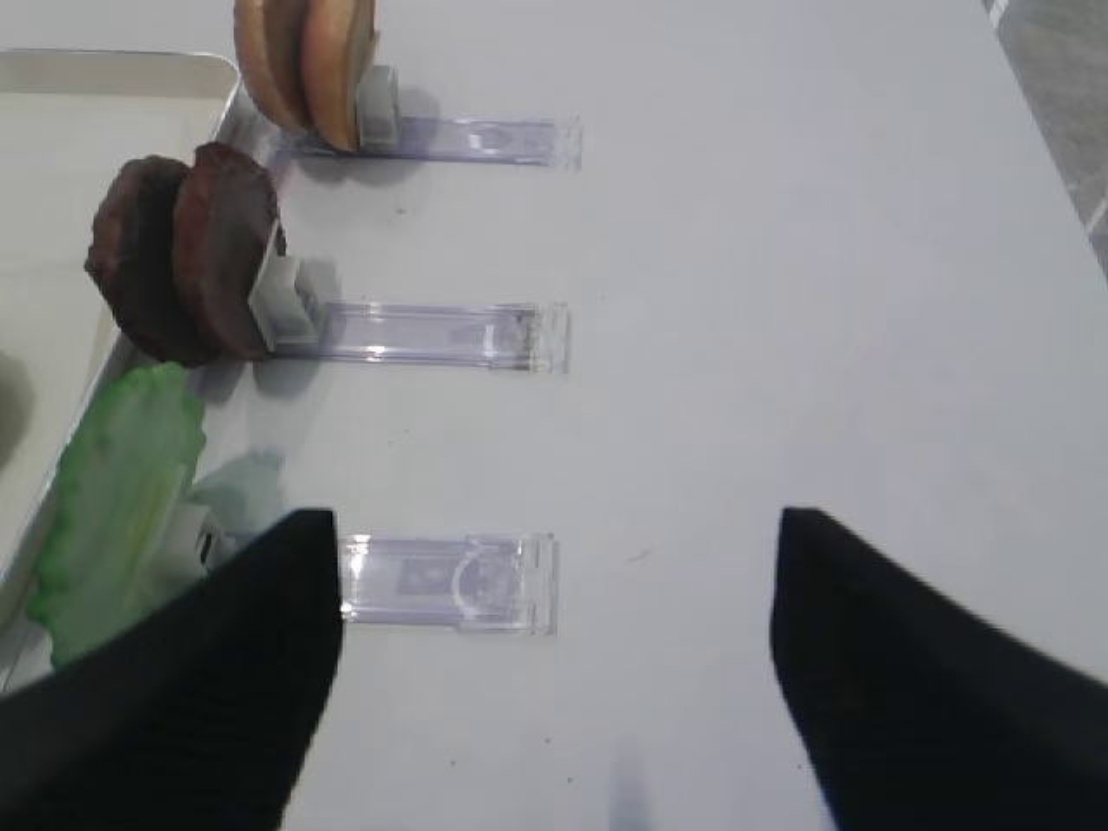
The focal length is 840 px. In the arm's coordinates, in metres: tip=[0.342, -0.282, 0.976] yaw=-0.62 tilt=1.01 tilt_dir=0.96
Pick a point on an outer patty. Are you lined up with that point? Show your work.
Outer patty: at (225, 215)
Spot straight below the gripper: (561, 821)
Offset right in the image: about -0.135 m
Offset up in the image: about 0.210 m
Image right, in the arm's axes = (cos(yaw), sin(yaw)) = (cos(-0.62), sin(-0.62)) = (0.814, -0.581)
Image up, in the arm's axes = (-sin(yaw), cos(yaw)) = (0.581, 0.814)
Move = offset right * image right + offset up * image up = -0.135 * (0.814, -0.581) + 0.210 * (0.581, 0.814) = (0.012, 0.249) m
Goal = tip + move = (0.342, -0.282) + (0.012, 0.249) = (0.354, -0.033) m
Distance to move = sqrt(0.012^2 + 0.249^2) = 0.249 m
Lined up (within 0.02 m)? 0.249 >= 0.02, so no
